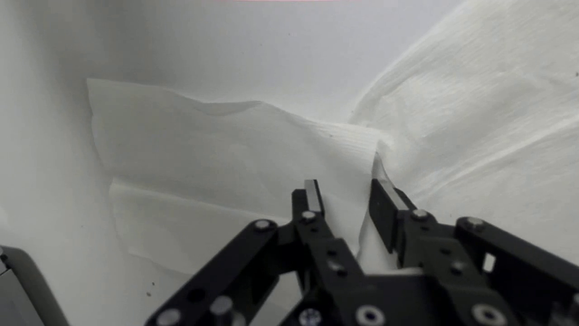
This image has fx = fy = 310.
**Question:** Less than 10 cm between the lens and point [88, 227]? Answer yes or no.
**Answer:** no

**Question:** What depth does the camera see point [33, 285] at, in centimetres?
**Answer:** around 35.7 cm

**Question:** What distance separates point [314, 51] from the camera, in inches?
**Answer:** around 6.4 in

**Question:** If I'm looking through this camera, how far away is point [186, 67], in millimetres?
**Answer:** around 189 mm

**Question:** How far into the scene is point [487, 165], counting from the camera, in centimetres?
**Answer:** around 15.9 cm

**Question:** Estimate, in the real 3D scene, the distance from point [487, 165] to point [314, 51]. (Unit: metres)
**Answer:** around 0.107 m

